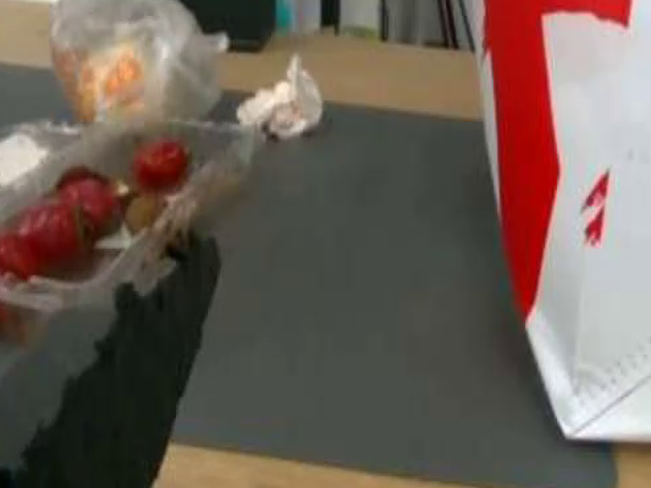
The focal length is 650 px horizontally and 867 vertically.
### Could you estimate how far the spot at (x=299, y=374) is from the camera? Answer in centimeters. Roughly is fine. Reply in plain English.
From the viewpoint of this photo, the spot at (x=299, y=374) is 32 centimeters away.

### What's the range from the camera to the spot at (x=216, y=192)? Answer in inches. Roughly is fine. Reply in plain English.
Seen from the camera, the spot at (x=216, y=192) lies at a depth of 18 inches.

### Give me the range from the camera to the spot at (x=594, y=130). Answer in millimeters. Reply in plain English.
The range from the camera to the spot at (x=594, y=130) is 237 millimeters.

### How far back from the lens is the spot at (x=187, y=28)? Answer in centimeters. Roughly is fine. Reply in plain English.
The spot at (x=187, y=28) is at a depth of 54 centimeters.

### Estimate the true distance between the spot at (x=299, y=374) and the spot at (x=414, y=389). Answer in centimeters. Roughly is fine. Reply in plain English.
As the crow flies, the spot at (x=299, y=374) to the spot at (x=414, y=389) is 6 centimeters.

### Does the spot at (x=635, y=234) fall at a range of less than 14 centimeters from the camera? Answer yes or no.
no

